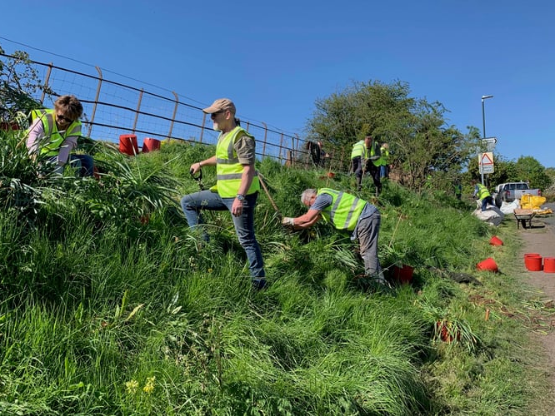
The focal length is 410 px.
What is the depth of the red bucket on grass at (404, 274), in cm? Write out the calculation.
Opposite edges: (392, 274), (413, 274)
True span ≈ 27.5 cm
Span in pixels = 413 - 392 = 21 px
Depth = focal length · true span / span in pixels = 410 · 27.5 / 21 = 536.9 cm
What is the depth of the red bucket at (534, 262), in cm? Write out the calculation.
Opposite edges: (524, 262), (542, 262)
True span ≈ 32.2 cm
Span in pixels = 542 - 524 = 18 px
Depth = focal length · true span / span in pixels = 410 · 32.2 / 18 = 733.4 cm
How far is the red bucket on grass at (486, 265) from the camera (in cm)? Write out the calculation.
Opposite edges: (476, 265), (498, 268)
True span ≈ 37.4 cm
Span in pixels = √((498 - 476)² + (268 - 265)²) = 22 px
Depth = focal length · true span / span in pixels = 410 · 37.4 / 22 = 697.0 cm
